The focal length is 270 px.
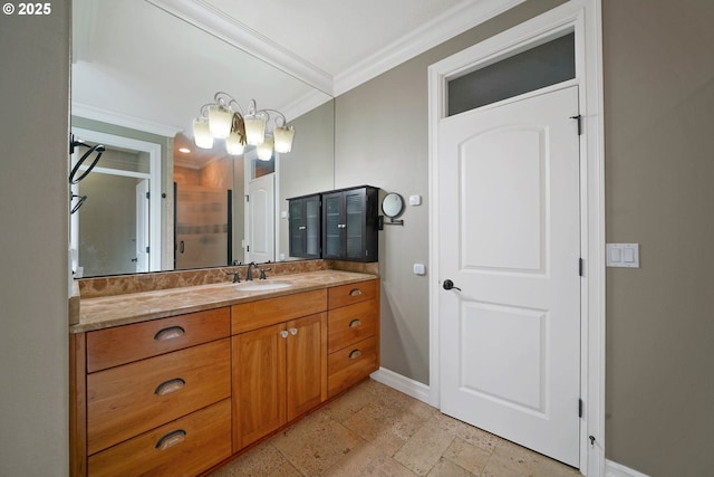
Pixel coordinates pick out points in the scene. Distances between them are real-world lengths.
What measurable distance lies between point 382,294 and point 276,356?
1044 mm

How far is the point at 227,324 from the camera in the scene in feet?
4.53

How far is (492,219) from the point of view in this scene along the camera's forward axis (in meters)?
1.71

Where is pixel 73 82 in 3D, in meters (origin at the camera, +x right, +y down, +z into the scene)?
(-1.51, -0.83, 1.42)

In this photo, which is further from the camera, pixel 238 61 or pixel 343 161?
pixel 343 161

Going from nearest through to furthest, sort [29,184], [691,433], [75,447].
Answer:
1. [29,184]
2. [75,447]
3. [691,433]

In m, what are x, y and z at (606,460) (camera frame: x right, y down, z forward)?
(1.26, 1.12, 1.35)

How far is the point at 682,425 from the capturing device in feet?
3.93

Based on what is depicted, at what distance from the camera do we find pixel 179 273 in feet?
5.77

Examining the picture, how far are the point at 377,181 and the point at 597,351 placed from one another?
1.80 meters

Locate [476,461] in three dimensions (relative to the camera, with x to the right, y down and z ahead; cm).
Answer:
(67, 125, 149)

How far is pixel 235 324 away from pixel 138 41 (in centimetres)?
185

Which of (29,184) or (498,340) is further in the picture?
(498,340)

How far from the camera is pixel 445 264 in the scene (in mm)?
1921

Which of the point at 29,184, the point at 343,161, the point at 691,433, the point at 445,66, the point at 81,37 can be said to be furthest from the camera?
the point at 343,161

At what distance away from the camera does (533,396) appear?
158 centimetres

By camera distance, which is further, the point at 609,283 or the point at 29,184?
the point at 609,283

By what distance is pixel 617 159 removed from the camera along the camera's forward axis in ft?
4.36

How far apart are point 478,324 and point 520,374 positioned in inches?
13.9

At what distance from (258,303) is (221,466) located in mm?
892

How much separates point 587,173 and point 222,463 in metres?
2.46

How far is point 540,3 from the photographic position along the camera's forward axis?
1.56m

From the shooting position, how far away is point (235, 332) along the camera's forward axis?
141 centimetres
